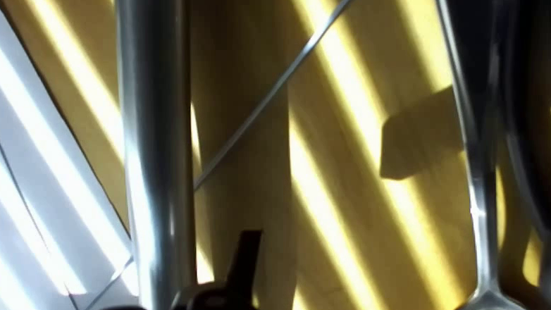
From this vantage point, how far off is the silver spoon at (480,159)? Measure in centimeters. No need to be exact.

Its depth is about 16 cm.

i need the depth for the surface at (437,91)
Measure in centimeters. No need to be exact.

Maybe 16 cm.

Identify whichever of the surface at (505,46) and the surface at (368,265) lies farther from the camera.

The surface at (368,265) is the farther one.

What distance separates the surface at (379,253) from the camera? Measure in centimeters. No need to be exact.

I'd say 18 cm.

